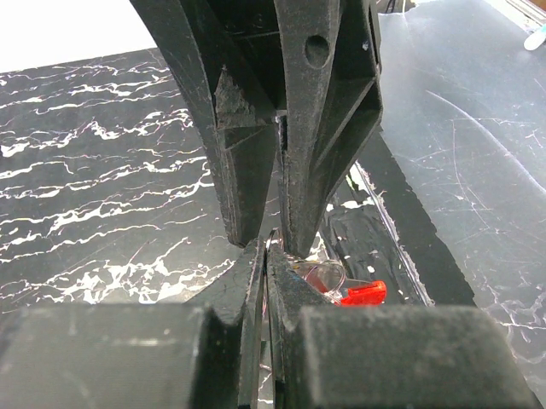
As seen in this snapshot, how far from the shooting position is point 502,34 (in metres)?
0.64

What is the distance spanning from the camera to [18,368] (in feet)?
0.10

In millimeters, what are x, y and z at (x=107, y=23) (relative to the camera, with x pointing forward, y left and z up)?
(653, 315, 362)

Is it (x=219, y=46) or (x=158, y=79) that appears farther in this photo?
(x=158, y=79)

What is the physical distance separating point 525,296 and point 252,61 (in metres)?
0.38

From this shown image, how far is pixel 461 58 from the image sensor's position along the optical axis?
1.977 feet

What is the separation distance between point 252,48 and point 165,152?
38.4 centimetres

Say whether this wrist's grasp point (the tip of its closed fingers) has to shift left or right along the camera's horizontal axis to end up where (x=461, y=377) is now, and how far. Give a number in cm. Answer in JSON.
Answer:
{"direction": "right", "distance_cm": 1.9}

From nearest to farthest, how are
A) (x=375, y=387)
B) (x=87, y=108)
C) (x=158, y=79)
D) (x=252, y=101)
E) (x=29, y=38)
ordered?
(x=375, y=387) → (x=252, y=101) → (x=87, y=108) → (x=158, y=79) → (x=29, y=38)

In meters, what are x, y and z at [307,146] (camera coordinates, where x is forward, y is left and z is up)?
(0.118, -0.014, 0.021)

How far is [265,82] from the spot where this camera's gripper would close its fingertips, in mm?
76

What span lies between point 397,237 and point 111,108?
0.49 meters

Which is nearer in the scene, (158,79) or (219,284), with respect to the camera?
(219,284)

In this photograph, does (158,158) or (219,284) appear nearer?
(219,284)

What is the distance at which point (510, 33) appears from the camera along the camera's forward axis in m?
0.64

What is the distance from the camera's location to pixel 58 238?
0.41 metres

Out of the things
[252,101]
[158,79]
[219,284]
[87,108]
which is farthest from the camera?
[158,79]

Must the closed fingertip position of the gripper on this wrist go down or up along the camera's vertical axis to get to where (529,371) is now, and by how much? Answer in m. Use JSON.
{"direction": "down", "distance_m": 0.135}

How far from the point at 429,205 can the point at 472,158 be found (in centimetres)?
11.5

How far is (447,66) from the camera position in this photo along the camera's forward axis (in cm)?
59.2

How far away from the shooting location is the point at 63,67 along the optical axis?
64.0 centimetres

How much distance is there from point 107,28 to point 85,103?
0.652 feet

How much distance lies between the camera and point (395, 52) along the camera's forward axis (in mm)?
622

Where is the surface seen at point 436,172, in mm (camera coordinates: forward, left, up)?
(451, -230, 46)

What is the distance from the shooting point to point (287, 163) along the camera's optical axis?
123 millimetres

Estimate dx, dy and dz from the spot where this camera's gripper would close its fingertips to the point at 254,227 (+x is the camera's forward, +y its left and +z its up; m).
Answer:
(0.008, 0.004, 0.009)

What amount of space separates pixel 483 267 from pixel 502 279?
0.067ft
